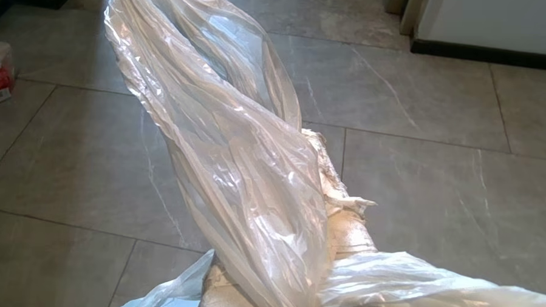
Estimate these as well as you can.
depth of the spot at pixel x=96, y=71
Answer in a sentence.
In camera coordinates, the spot at pixel x=96, y=71 has a depth of 1.133 m.
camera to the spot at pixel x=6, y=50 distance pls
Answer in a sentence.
Measured from the camera, the spot at pixel x=6, y=50 is 1.046 m away.
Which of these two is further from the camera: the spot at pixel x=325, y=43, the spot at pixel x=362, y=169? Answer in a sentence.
Between the spot at pixel x=325, y=43 and the spot at pixel x=362, y=169, the one lying at greater depth is the spot at pixel x=325, y=43.
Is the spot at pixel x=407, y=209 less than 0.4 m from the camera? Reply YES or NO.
NO.
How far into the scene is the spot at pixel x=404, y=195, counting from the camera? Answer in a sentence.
Looking through the camera, the spot at pixel x=404, y=195 is about 0.910 m away.
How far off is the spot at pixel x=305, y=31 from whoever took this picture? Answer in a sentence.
From the viewpoint of this photo, the spot at pixel x=305, y=31 is 1.303 m away.
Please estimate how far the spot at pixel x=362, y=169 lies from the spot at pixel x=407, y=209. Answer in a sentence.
Between the spot at pixel x=362, y=169 and the spot at pixel x=407, y=209, the distance is 0.137 m.
